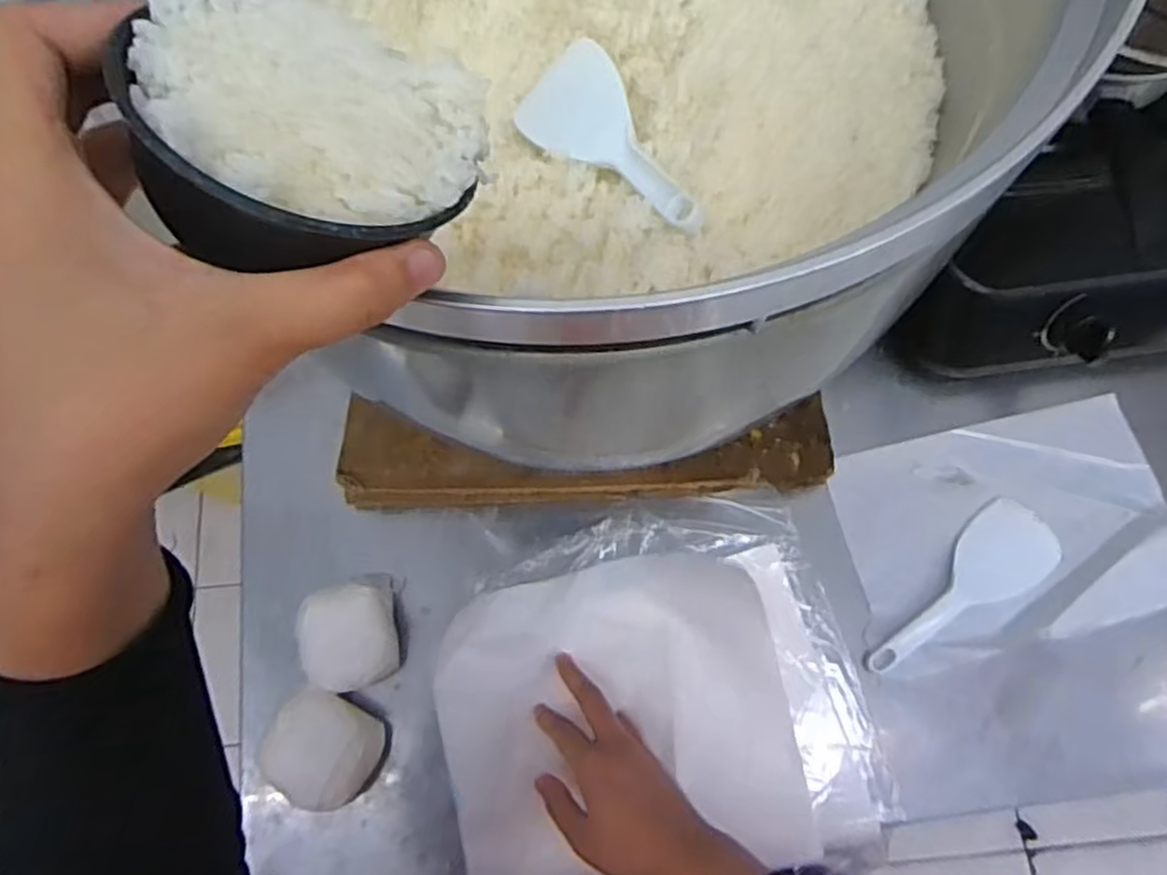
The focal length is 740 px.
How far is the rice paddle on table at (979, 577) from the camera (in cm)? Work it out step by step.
Edges: (872, 672), (1033, 511)
Physical span ≈ 18.4 cm
Span in pixels = sqrt((1033 - 872)^2 + (672 - 511)^2) = 228 px
Distance = focal length * physical span / span in pixels = 740 * 18.4 / 228 = 59.7 cm
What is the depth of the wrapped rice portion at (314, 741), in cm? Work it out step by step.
Edges: (352, 702), (293, 806)
Physical span ≈ 9.1 cm
Span in pixels = sqrt((352 - 293)^2 + (806 - 702)^2) = 120 px
Distance = focal length * physical span / span in pixels = 740 * 9.1 / 120 = 56.1 cm
